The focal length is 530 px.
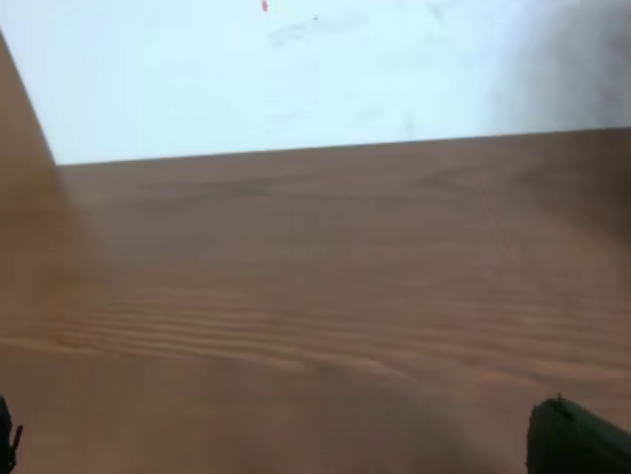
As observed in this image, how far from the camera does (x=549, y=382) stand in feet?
1.019

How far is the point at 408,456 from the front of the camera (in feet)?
0.922

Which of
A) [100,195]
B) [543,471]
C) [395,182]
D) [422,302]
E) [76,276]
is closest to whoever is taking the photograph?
[543,471]

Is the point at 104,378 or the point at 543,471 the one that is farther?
the point at 104,378

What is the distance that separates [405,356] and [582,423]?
0.262 meters

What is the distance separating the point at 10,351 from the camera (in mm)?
397

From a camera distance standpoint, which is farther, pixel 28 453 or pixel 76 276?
pixel 76 276

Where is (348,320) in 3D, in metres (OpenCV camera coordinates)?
(0.022, 0.059, 0.378)

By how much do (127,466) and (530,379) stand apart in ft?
0.774

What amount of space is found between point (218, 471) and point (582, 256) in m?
0.295

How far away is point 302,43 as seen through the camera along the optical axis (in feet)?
1.932

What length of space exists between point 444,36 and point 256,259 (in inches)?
12.17

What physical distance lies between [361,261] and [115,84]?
421 mm

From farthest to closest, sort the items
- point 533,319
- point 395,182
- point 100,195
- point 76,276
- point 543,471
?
point 100,195 > point 395,182 > point 76,276 > point 533,319 > point 543,471

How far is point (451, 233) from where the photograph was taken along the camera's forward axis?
1.482 feet

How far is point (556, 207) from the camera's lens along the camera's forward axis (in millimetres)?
463

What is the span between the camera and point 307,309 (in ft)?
1.296

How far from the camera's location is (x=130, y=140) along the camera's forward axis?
0.697 m

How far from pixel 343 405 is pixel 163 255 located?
0.817 feet

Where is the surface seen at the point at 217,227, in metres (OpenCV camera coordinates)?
(-0.098, -0.010, 0.520)

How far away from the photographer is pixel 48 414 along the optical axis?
33.7cm

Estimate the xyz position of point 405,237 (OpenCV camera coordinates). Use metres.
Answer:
(0.074, 0.000, 0.456)

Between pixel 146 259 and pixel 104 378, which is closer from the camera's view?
pixel 104 378
